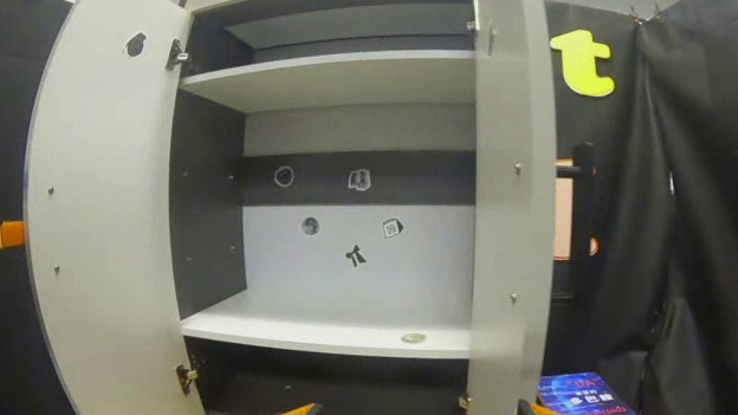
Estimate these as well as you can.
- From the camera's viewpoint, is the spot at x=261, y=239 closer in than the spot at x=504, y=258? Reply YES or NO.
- NO.
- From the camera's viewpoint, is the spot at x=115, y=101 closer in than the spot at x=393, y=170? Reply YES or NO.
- YES.
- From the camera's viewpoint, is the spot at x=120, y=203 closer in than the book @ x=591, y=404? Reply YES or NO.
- YES.
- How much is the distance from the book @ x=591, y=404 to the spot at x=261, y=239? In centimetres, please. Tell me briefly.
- I get 76.8 centimetres.
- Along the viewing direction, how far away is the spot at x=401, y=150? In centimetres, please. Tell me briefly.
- Its depth is about 71.9 centimetres.
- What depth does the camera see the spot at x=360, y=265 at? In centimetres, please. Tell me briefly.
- Estimated at 74.2 centimetres.
